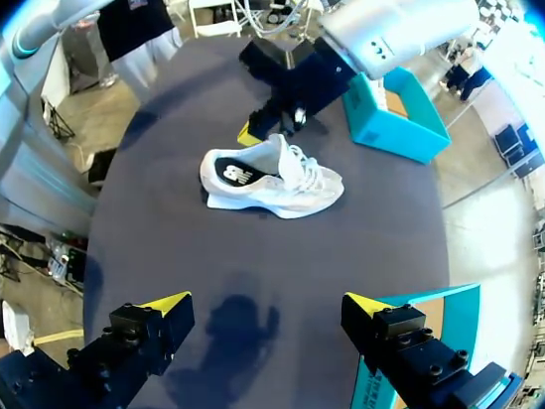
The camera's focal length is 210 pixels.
Operator: camera to the spot at pixel 293,372 distance pls
Use a full sentence.
Robot: Seen from the camera, the spot at pixel 293,372 lies at a depth of 31.6 centimetres.
Operator: Report the depth value at the spot at pixel 102,152. Use a full sentence.
Robot: The spot at pixel 102,152 is at a depth of 85.9 centimetres.
Operator: Is the spot at pixel 411,82 further back in the scene than the spot at pixel 261,396? True or false?
Robot: True.
Operator: How far back from the spot at pixel 317,107 is the spot at pixel 105,195 along the optical axis? Use a full sentence.
Robot: Measured from the camera, the spot at pixel 105,195 sits behind the spot at pixel 317,107 by 16.8 centimetres.
